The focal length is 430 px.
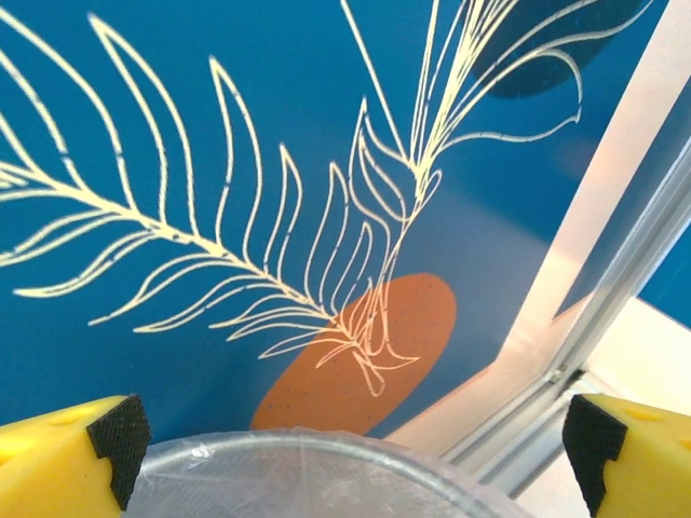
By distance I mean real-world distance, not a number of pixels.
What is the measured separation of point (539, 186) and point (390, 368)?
5.88 inches

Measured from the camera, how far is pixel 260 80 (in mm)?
117

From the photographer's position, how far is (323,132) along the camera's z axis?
140mm

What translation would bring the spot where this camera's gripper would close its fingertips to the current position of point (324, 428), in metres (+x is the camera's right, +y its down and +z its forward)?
(-0.015, 0.074, 0.176)

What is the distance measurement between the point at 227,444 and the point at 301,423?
7.2cm

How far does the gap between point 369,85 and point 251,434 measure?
151mm

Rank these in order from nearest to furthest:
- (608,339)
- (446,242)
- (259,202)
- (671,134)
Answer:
1. (259,202)
2. (446,242)
3. (671,134)
4. (608,339)

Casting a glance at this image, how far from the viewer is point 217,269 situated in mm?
144

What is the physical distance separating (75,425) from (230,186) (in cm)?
7.6

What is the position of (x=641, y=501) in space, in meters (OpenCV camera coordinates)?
(0.049, 0.040, 0.070)

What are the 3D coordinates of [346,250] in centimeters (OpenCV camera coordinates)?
(0.0, -0.3, 18.2)

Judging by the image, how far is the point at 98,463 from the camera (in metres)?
0.078

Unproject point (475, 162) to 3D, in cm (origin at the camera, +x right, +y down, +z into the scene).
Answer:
(6.3, -4.7, 20.5)

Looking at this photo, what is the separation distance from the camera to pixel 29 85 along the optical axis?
87 mm

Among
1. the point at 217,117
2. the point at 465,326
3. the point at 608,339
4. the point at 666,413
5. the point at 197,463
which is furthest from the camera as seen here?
the point at 608,339

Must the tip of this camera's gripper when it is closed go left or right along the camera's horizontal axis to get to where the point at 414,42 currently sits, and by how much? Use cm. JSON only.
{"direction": "right", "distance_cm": 2.1}

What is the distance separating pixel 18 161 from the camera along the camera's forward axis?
93 millimetres

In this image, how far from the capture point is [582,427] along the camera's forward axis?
0.086 m

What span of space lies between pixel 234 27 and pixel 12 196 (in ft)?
0.217

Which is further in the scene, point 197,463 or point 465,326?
point 465,326

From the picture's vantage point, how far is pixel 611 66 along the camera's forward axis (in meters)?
0.237

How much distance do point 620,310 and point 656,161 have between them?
0.771 feet

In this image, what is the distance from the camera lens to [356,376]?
25.5 centimetres

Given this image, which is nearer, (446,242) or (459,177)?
(459,177)

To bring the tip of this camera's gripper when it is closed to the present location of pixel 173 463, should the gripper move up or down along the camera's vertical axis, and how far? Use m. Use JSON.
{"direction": "down", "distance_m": 0.048}

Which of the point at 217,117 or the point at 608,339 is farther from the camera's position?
the point at 608,339

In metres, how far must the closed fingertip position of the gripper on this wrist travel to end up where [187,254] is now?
0.075
